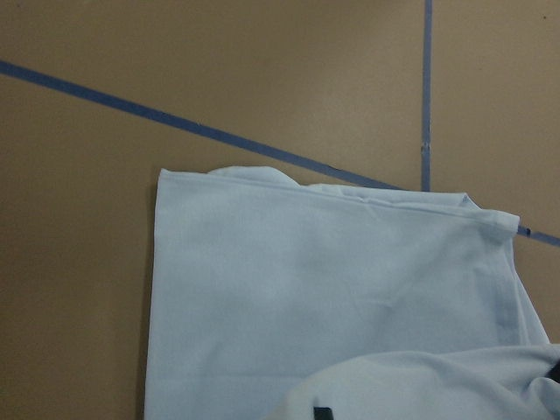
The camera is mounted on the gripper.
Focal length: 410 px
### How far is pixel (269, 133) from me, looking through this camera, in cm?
35.8 cm

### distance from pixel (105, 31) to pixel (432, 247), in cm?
34.1 cm

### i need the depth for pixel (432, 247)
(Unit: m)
0.377 m

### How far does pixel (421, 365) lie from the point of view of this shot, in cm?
25.2 cm

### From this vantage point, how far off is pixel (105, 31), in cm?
33.6 cm

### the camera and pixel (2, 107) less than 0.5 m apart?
yep

